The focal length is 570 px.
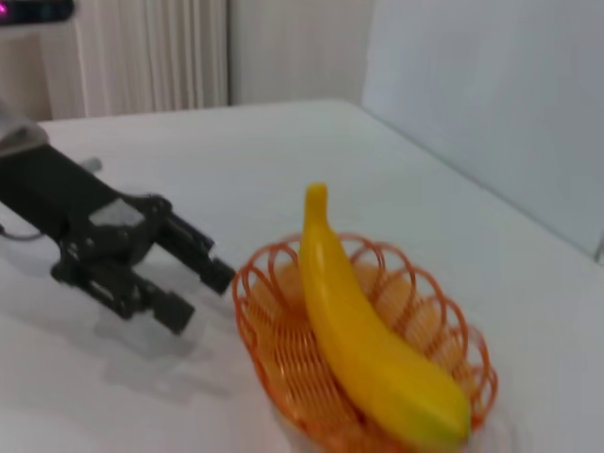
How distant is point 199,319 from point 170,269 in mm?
62

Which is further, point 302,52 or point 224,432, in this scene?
point 302,52

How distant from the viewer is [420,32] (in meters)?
0.625

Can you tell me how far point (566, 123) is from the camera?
0.477 metres

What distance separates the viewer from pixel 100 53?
1.639 metres

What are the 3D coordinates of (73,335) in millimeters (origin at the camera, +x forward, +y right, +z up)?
(354, -144, -66)

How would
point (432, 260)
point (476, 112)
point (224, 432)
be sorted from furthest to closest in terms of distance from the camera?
1. point (476, 112)
2. point (432, 260)
3. point (224, 432)

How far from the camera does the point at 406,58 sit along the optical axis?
2.145 ft

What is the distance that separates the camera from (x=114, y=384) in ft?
1.060

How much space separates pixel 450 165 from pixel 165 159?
29.8cm

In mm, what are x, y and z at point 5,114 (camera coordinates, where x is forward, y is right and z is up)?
(346, -182, 68)

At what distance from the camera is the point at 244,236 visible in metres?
0.464

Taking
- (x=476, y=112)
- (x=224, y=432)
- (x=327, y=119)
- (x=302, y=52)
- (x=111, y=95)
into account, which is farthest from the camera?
(x=111, y=95)

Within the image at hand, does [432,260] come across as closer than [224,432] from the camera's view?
No

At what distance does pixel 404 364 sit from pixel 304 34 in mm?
1034

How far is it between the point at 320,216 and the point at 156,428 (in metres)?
0.148

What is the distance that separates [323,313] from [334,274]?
0.99 inches

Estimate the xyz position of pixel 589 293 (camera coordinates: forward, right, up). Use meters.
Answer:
(0.426, 0.207, -0.049)

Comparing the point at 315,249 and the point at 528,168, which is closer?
the point at 315,249

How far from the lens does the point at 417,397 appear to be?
0.249 m

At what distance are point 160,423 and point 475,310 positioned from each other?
22.2cm

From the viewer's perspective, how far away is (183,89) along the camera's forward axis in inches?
67.77

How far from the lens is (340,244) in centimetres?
34.4
